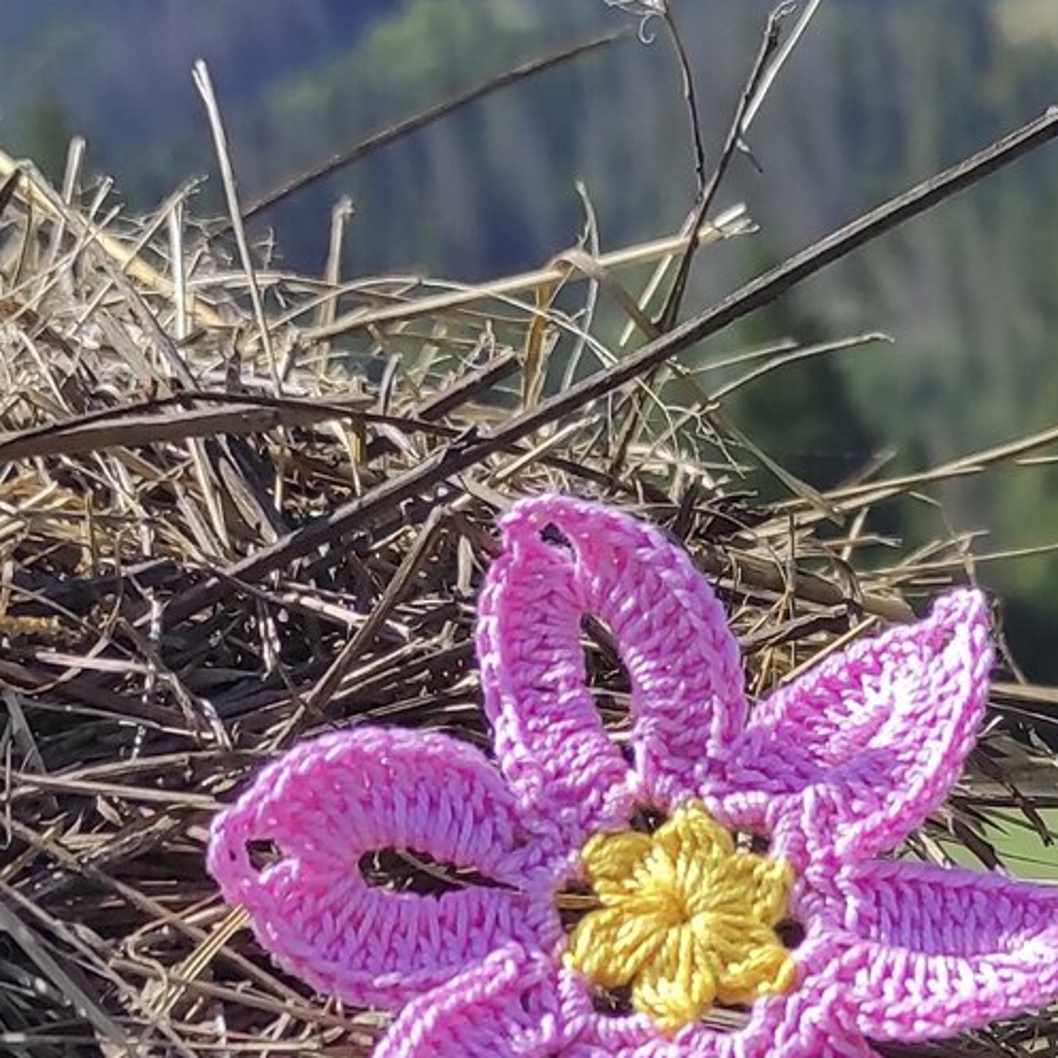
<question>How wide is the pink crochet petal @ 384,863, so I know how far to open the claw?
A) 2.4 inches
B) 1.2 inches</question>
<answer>B</answer>
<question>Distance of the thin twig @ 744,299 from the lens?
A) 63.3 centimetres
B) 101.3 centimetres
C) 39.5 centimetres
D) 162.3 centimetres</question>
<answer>C</answer>
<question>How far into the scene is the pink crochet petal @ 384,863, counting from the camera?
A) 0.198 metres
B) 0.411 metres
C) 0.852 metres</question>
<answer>B</answer>
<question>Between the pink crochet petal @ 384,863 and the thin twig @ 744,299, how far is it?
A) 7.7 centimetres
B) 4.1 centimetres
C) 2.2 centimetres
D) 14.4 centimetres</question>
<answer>A</answer>
